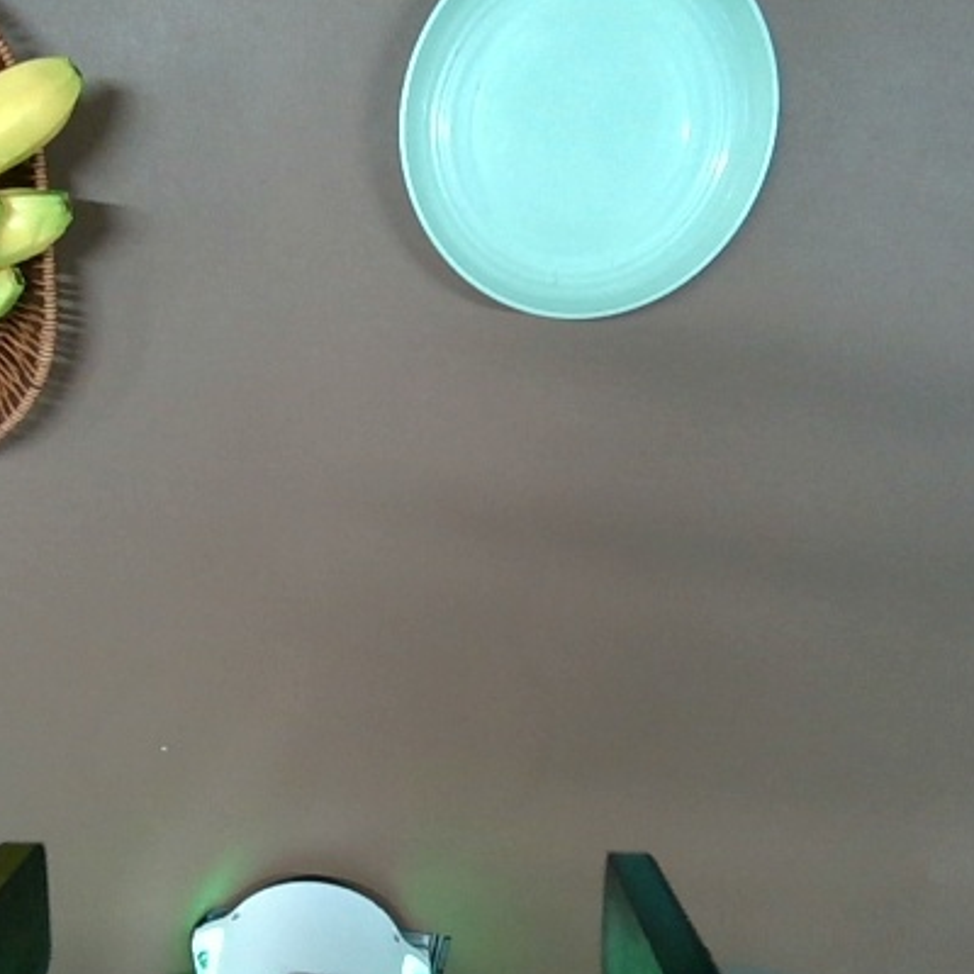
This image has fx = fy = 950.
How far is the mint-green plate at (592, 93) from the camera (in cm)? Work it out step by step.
Actual span ~ 19.8 cm
Edges: (400, 136), (773, 136)
Apparent span = 773 - 400 = 373 px
Depth = focal length * actual span / apparent span = 950 * 19.8 / 373 = 50.4 cm
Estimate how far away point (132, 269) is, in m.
0.555
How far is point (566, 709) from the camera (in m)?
0.659
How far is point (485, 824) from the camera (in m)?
0.699
